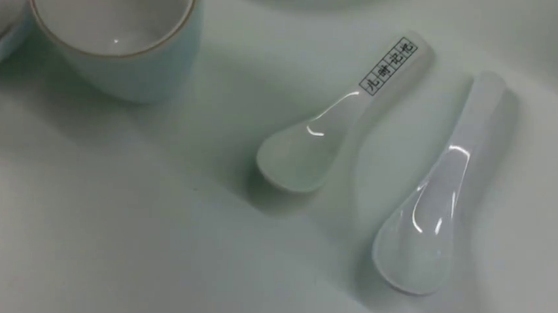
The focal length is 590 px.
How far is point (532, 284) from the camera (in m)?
0.314
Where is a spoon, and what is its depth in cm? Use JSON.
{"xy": [298, 152], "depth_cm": 31.7}
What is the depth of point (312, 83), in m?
0.337
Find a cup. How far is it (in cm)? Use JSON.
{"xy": [118, 14], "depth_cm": 33.1}
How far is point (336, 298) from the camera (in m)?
0.306
